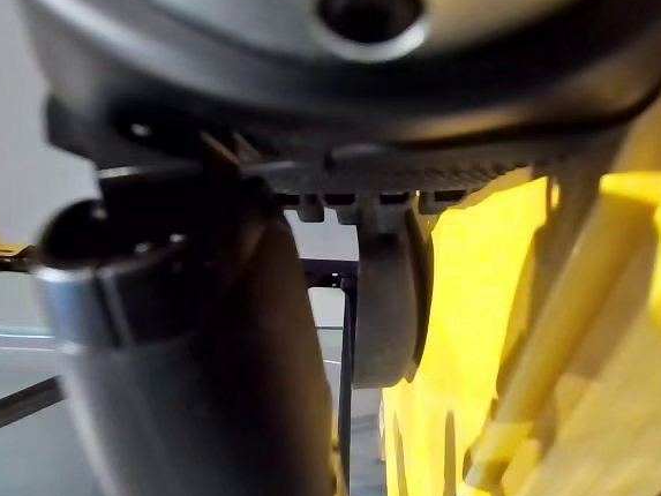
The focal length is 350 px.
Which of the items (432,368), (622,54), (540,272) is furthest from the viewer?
(432,368)

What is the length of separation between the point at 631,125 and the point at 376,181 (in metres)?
0.045

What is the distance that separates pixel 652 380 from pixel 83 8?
125 millimetres

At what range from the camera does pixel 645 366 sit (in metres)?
0.073

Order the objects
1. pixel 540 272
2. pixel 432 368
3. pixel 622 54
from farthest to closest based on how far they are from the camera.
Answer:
pixel 432 368
pixel 540 272
pixel 622 54

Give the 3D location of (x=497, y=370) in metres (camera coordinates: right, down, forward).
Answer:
(0.054, 0.039, 0.111)

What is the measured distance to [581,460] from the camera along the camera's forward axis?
8.9 cm

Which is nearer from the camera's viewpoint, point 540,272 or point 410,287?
point 540,272

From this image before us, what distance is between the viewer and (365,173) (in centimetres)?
6.1

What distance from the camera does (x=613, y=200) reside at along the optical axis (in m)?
0.064

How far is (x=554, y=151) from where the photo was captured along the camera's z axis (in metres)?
0.060

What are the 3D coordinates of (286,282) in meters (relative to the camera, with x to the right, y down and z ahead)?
(-0.008, 0.006, 0.065)

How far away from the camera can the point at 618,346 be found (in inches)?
2.96

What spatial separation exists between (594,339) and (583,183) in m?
0.037

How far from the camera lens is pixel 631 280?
69 mm

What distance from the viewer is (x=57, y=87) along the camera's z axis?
0.202 ft

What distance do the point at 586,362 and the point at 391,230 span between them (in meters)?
0.106

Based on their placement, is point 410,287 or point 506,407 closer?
point 506,407

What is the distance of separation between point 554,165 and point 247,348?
0.243 ft

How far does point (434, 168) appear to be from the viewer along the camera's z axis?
6.2cm

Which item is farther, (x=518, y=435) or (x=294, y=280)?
(x=518, y=435)

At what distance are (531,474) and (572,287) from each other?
0.212 feet

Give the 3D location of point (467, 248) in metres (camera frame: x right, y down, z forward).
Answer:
(0.054, 0.000, 0.135)
